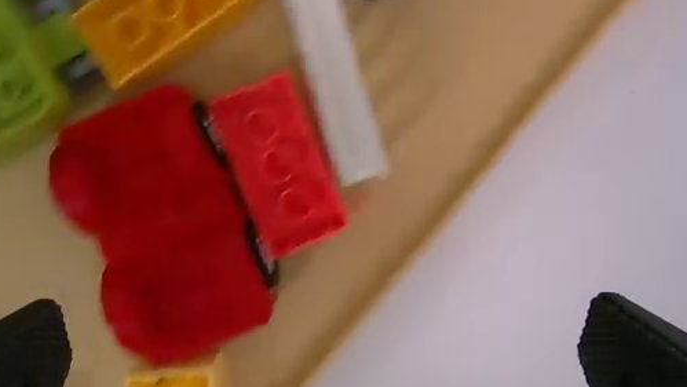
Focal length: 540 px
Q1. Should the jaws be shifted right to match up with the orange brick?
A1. no

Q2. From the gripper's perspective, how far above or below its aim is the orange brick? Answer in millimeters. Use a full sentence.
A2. Looking through the wrist camera, the vertical separation between the gripper's forward line and the orange brick is 29 millimetres up.

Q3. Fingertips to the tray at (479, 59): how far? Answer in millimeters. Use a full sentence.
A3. From the fingertips, the distance to the tray comes to 146 millimetres.

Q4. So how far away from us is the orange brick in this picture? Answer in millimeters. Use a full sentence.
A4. The image puts the orange brick at a depth of 194 millimetres.

